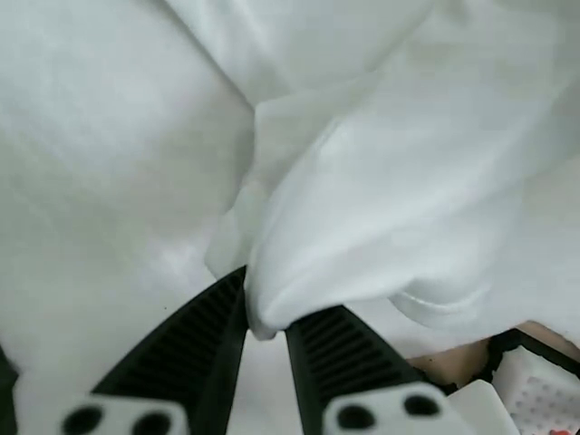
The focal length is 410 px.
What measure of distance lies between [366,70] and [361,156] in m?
0.030

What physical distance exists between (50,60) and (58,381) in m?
0.148

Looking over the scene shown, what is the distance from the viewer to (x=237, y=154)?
0.149 metres

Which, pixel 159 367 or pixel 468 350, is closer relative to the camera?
pixel 159 367

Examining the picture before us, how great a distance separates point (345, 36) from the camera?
132mm

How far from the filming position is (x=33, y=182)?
14.8 cm

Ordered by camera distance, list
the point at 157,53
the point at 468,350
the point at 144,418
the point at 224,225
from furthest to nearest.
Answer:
1. the point at 468,350
2. the point at 224,225
3. the point at 157,53
4. the point at 144,418

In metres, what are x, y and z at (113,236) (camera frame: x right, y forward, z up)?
(-0.069, 0.161, -0.008)

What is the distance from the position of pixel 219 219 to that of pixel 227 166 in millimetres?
23

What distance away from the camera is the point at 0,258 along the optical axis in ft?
0.530

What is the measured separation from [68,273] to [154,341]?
0.093 metres

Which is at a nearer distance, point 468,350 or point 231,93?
point 231,93

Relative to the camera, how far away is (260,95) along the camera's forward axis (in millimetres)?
139

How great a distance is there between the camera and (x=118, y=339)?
18.6 cm

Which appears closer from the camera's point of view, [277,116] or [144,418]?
[144,418]

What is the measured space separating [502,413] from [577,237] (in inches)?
3.32

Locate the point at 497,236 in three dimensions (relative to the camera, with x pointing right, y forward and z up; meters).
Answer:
(0.085, 0.169, -0.008)

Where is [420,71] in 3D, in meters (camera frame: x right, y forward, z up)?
(0.042, 0.130, 0.046)

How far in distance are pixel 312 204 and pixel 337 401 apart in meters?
0.061

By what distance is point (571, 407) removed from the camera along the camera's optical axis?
0.700 feet

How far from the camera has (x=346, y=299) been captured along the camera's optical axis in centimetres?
12.1

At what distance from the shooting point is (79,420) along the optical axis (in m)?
0.070

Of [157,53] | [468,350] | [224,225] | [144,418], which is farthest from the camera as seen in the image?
[468,350]
